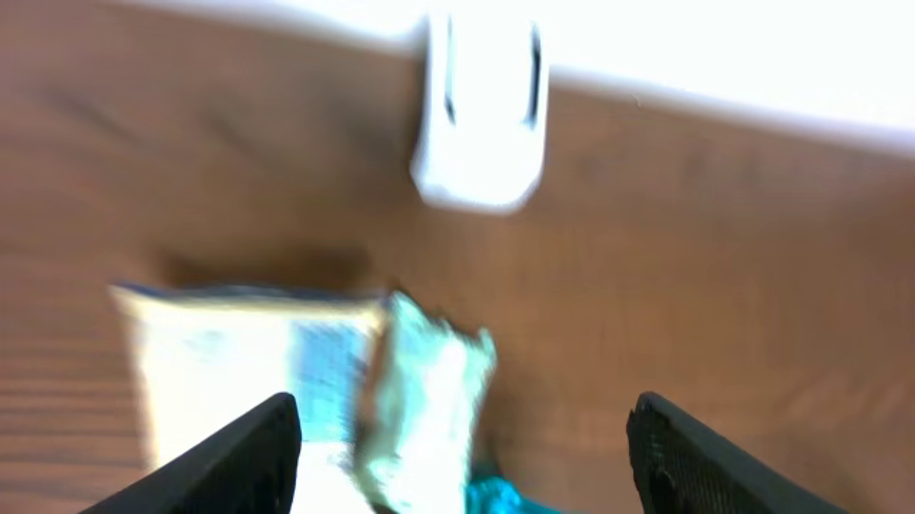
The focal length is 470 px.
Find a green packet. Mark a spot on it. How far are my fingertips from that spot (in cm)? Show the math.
Where the fingertips would meet: pixel (456, 421), depth ≈ 9.5 cm
Green packet: pixel (439, 361), depth ≈ 31.4 cm
Ahead = object depth - fingertip depth = 31.4 - 9.5 = 21.9 cm
Right of the fingertips ≈ -1.3 cm
Down from the fingertips ≈ 3.7 cm
Straight-line distance = √(ahead² + right² + down²) = √(21.9² + (-1.3)² + 3.7²) = 22.2 cm
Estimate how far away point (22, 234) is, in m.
0.280
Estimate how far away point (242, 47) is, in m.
0.373
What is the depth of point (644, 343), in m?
0.416
